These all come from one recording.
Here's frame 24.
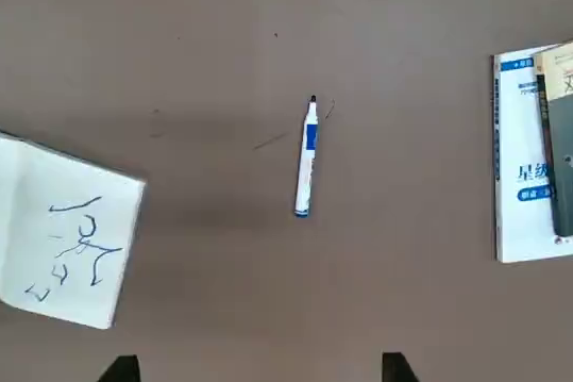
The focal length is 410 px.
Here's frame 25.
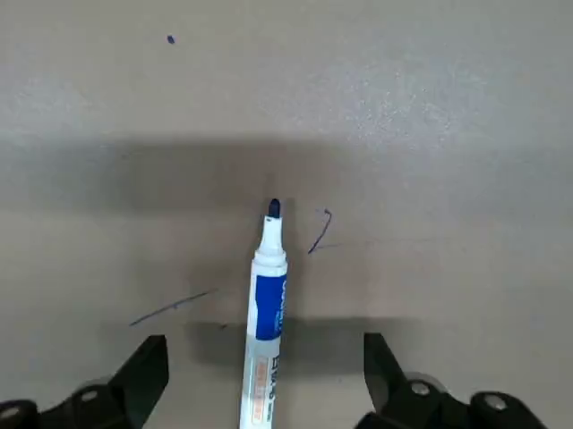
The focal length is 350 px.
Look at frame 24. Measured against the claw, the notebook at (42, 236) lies left.
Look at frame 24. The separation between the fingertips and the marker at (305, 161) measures 13 in.
